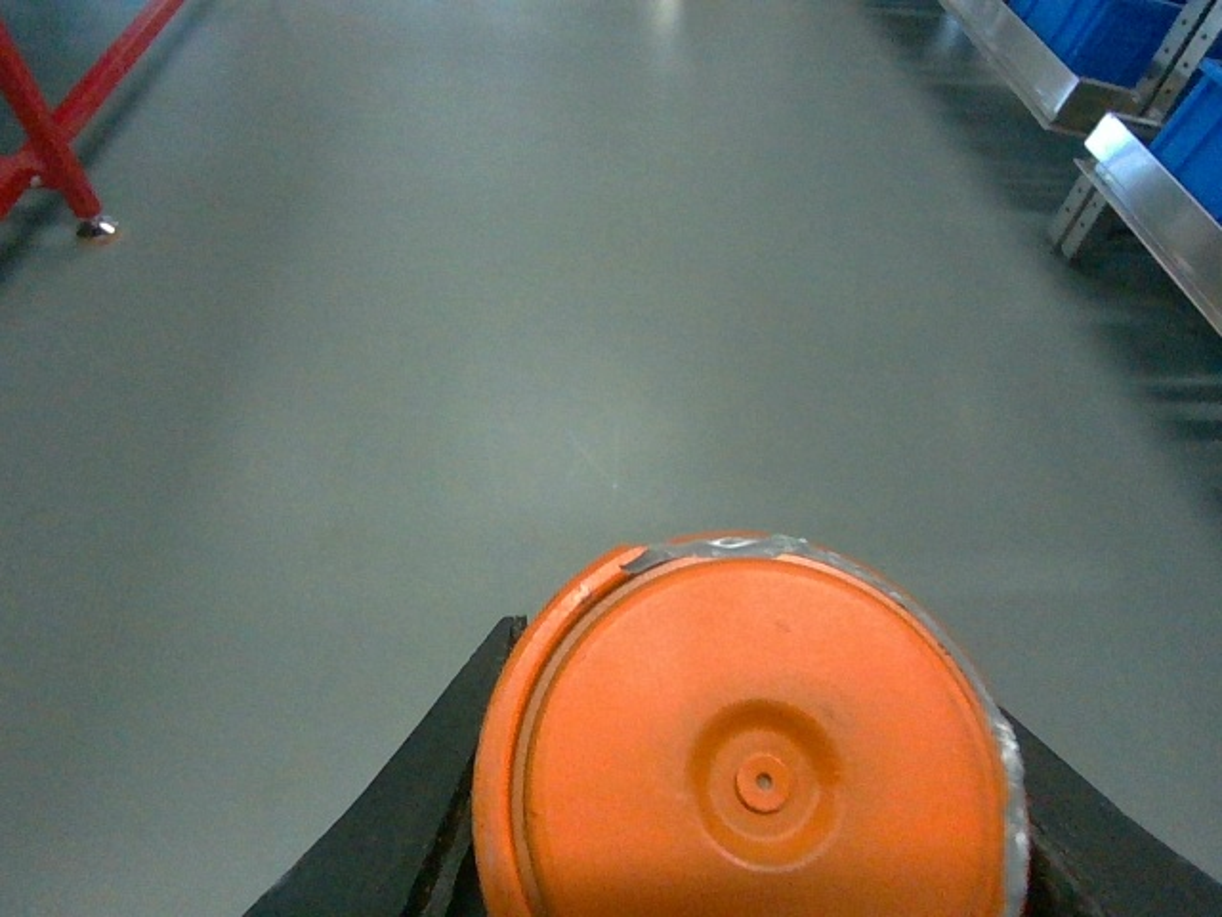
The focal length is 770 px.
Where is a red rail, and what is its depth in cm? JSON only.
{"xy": [48, 163], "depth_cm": 144.3}
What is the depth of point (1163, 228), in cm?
137.0
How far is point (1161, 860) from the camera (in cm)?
6.2
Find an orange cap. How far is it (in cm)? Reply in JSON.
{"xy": [732, 730], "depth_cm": 6.5}
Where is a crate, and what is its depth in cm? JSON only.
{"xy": [1186, 144], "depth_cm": 134.8}
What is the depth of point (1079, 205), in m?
1.760
